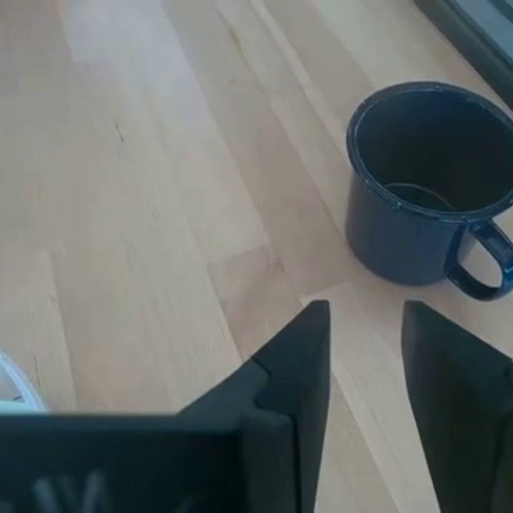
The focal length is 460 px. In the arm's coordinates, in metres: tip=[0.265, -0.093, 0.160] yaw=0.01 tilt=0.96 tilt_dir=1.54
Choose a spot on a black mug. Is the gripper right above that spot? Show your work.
Black mug: pixel (436, 180)
Going straight down, the gripper lands at: (326, 468)
Gap right in the image ≈ 0.078 m
Gap up in the image ≈ 0.184 m
Image right, in the arm's axes = (cos(yaw), sin(yaw)) = (cos(0.01), sin(0.01)) = (1.000, 0.010)
Image up, in the arm's axes = (-sin(yaw), cos(yaw)) = (-0.010, 1.000)
Move = gap right × image right + gap up × image up = 0.078 × (1.000, 0.010) + 0.184 × (-0.010, 1.000) = (0.076, 0.185) m
Goal = tip + move = (0.265, -0.093) + (0.076, 0.185) = (0.341, 0.092) m
Length of the move = √(0.076² + 0.185²) = 0.200 m
Lined up (within 0.02 m)? 0.200 ≥ 0.02, so no
